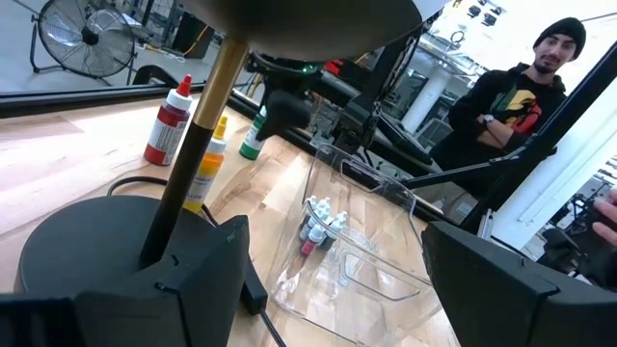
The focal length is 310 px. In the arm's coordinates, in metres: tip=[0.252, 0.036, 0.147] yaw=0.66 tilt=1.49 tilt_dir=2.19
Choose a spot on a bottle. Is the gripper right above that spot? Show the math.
Bottle: at (172, 117)
Spot straight below the gripper: below the image
Offset right in the image ≈ -0.148 m
Offset up in the image ≈ 0.295 m
Image right, in the arm's axes = (cos(yaw), sin(yaw)) = (cos(0.66), sin(0.66)) = (0.790, 0.613)
Image up, in the arm's axes = (-sin(yaw), cos(yaw)) = (-0.613, 0.790)
Move = offset right × image right + offset up × image up = -0.148 × (0.790, 0.613) + 0.295 × (-0.613, 0.790) = (-0.298, 0.142) m
Goal = tip + move = (0.252, 0.036) + (-0.298, 0.142) = (-0.046, 0.178) m
Distance to move = √((-0.298)² + 0.142²) = 0.330 m
Lined up (within 0.02 m)? 0.330 ≥ 0.02, so no
